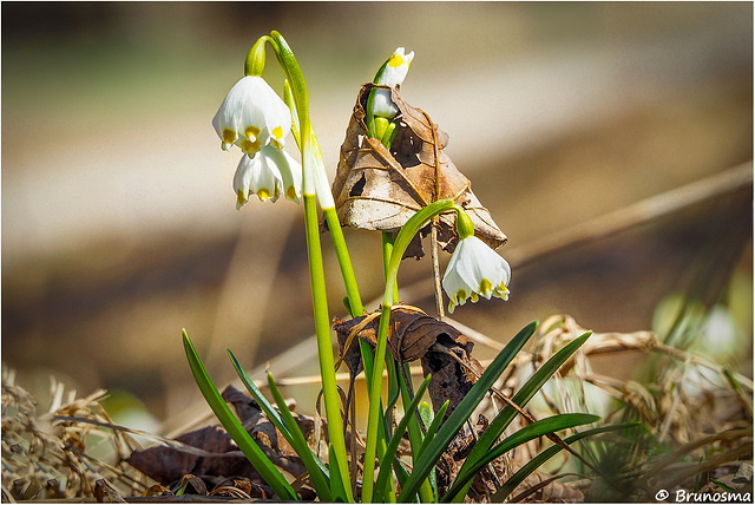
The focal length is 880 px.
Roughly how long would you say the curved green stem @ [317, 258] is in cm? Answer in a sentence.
I'd guess 15.5 cm.
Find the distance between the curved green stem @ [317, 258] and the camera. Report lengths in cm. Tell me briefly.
28.9 cm, roughly.
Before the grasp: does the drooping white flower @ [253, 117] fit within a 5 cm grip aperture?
yes
